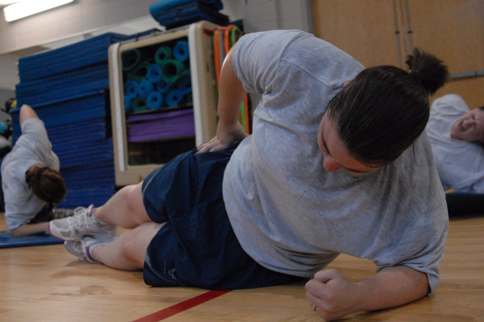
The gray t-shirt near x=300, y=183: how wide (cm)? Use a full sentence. The gray t-shirt near x=300, y=183 measures 51.1 centimeters across.
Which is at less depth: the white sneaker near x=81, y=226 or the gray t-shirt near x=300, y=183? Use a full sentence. In the comparison between the white sneaker near x=81, y=226 and the gray t-shirt near x=300, y=183, the closer to the camera is the gray t-shirt.
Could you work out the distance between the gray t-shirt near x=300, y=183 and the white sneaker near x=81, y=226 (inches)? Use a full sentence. A straight line from the gray t-shirt near x=300, y=183 to the white sneaker near x=81, y=226 would be 41.5 inches long.
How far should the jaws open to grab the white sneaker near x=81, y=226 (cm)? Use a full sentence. The real width of the white sneaker near x=81, y=226 is roughly 11.2 centimeters.
